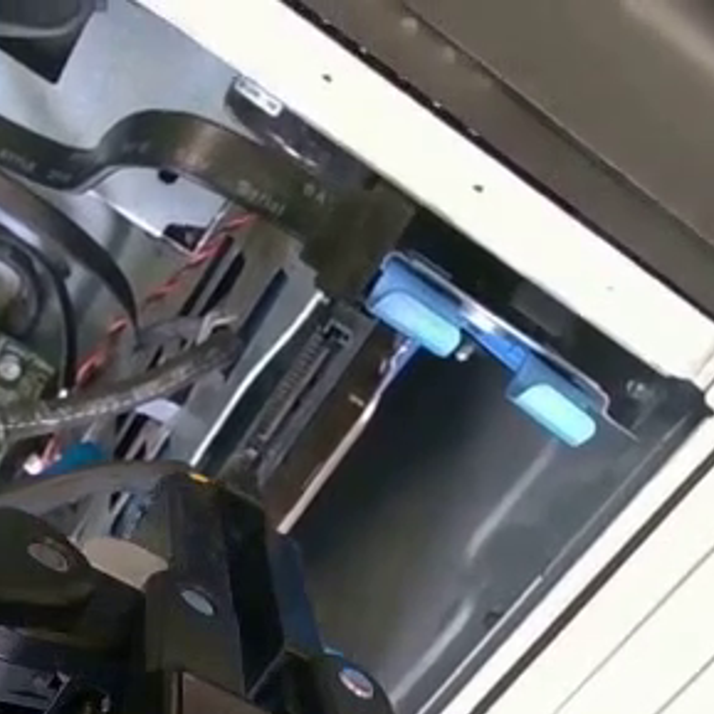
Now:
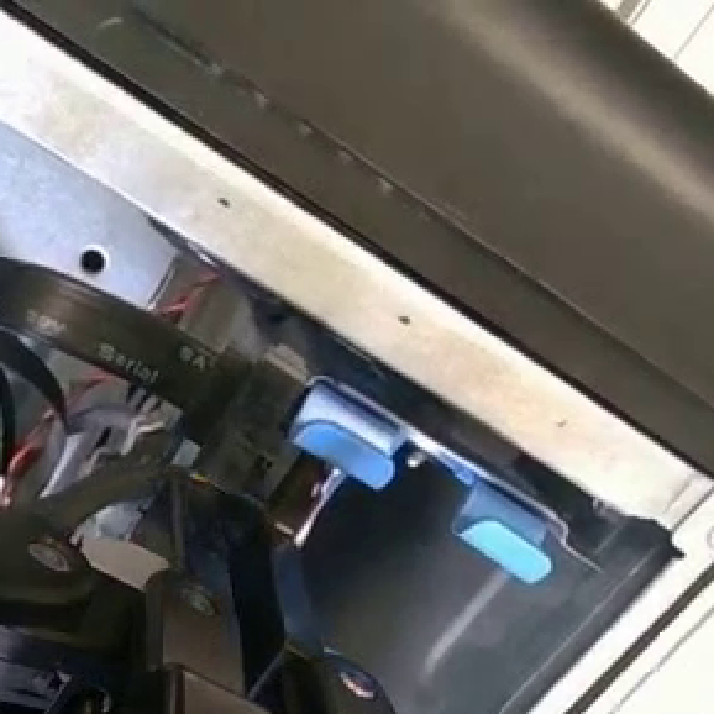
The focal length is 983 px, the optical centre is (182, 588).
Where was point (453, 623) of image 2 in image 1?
[493, 510]
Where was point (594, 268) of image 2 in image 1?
[644, 143]
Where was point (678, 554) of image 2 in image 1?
[710, 413]
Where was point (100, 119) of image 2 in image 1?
[224, 2]
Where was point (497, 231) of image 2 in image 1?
[562, 107]
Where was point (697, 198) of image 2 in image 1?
out of view
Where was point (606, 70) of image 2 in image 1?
out of view
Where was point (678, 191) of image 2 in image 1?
out of view
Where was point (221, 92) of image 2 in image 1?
out of view
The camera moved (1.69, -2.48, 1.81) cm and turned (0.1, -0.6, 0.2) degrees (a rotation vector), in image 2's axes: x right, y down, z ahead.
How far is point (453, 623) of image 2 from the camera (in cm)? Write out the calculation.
Match in image 1: (493, 510)
Lens distortion: small
Without the rotation = (493, 510) rotated by (-0.1, 0.6, -0.2) degrees = (504, 510)
Disparity in y = 510 - 623 = -113 px
Pixels from centre = 510 - 588 = -78 px
Depth = (focal length × move down - pixels from centre × move ahead) / disparity = (983 × (-2.48) - (-78) × 1.81) / (-113) = (-2437.84 - (-141.18)) / (-113) = -2296.66 / (-113) = 20.3 cm
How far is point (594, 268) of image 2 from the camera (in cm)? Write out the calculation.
Match in image 1: (644, 143)
Lens distortion: small
Without the rotation = (644, 143) rotated by (-0.1, 0.6, -0.2) degrees = (655, 141)
Disparity in y = 141 - 268 = -127 px
Pixels from centre = 141 - 588 = -447 px
Depth = (focal length × move down - pixels from centre × move ahead) / disparity = (983 × (-2.48) - (-447) × 1.81) / (-127) = (-2437.84 - (-809.07)) / (-127) = -1628.77 / (-127) = 12.8 cm
